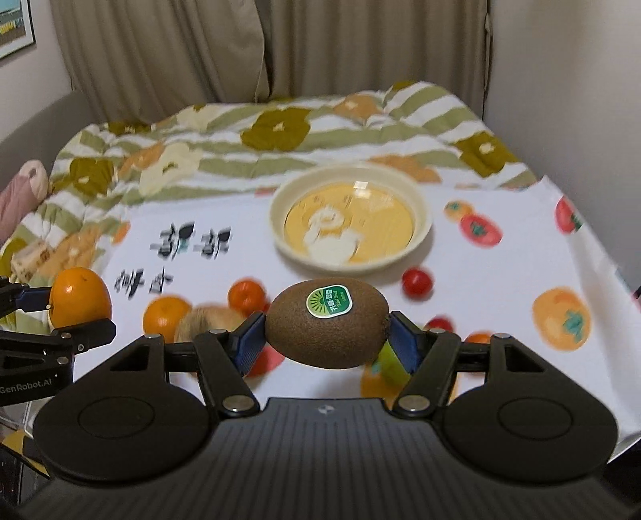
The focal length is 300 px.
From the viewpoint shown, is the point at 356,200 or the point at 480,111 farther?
the point at 480,111

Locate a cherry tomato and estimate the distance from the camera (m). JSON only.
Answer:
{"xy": [418, 280], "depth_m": 0.281}

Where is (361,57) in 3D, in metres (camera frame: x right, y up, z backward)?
(0.168, 0.854, -1.138)

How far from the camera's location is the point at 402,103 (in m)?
1.045

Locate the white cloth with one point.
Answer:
(224, 288)

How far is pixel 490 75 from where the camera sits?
3.511 feet

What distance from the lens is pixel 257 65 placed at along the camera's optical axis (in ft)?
3.356

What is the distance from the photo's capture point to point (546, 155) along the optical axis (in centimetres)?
82.7

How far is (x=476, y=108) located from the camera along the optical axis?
122.4 centimetres

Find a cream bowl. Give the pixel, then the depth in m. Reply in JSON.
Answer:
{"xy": [421, 208], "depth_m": 0.352}

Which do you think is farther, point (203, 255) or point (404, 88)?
point (404, 88)

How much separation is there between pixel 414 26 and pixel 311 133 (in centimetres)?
77.6

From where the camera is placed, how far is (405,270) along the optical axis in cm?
31.9

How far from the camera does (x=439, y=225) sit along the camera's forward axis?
1.199 ft

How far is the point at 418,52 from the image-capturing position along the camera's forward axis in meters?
1.107

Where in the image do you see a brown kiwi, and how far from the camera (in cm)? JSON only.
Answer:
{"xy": [327, 324], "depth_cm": 11.8}

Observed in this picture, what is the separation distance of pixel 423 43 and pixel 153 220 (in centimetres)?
131.4

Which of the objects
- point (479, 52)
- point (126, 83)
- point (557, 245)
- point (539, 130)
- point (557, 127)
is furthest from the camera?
point (126, 83)

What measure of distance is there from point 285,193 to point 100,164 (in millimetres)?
1030

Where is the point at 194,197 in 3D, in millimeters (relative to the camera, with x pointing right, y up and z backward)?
(-368, 143, -782)

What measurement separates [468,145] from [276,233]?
2.586ft
